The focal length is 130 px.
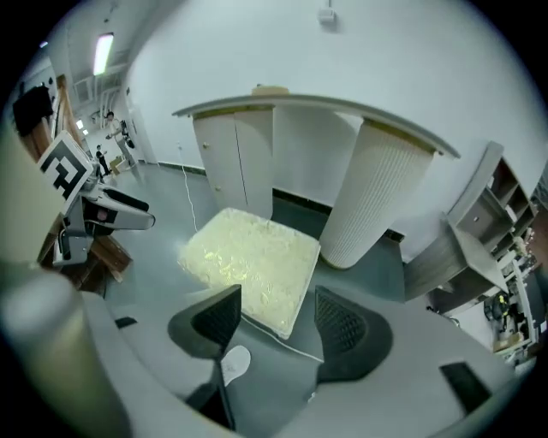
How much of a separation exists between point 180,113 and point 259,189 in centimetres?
50.5

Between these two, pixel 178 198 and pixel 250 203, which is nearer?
pixel 250 203

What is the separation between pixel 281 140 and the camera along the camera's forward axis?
0.83 meters

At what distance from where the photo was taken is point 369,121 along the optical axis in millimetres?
293

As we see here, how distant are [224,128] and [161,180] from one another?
1.88 metres

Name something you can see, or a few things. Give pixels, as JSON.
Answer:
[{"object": "stool", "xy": [249, 256]}]

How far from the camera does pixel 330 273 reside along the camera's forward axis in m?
0.73

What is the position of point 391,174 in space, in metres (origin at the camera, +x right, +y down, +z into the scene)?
(0.355, -0.139, 0.302)

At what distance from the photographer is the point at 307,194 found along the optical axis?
1.04m

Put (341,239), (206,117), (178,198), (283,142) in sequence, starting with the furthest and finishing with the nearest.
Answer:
(178,198) > (283,142) > (341,239) > (206,117)

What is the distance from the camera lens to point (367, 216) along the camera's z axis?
17.09 inches

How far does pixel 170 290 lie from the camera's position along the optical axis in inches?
25.79

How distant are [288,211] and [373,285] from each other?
836 mm

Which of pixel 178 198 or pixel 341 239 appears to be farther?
pixel 178 198

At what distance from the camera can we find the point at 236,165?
1.765 feet

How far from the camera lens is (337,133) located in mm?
640

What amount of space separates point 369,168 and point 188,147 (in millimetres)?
1798

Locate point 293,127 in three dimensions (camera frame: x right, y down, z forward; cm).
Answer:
(11.8, -59.2, 72.8)
